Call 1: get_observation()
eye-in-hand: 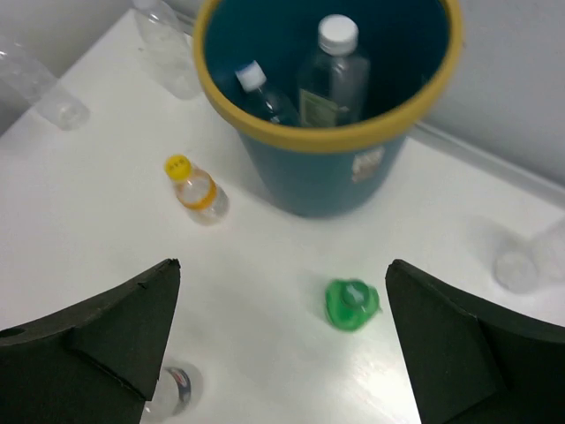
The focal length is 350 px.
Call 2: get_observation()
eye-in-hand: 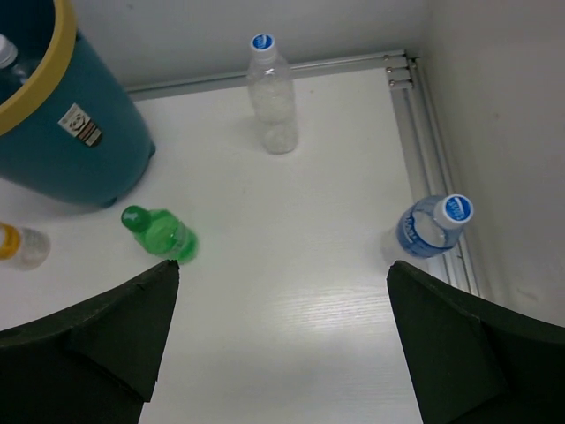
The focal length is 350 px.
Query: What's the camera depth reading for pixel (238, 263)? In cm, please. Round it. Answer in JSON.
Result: {"estimate_cm": 54}
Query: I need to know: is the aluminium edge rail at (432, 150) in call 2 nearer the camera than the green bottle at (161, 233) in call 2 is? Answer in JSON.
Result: {"estimate": false}
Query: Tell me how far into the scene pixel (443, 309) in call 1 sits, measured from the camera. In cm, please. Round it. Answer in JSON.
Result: {"estimate_cm": 9}
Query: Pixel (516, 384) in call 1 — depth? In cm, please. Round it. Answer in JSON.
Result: {"estimate_cm": 7}
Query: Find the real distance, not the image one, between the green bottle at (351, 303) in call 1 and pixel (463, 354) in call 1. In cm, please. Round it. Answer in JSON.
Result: {"estimate_cm": 27}
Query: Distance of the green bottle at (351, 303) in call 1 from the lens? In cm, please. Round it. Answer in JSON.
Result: {"estimate_cm": 34}
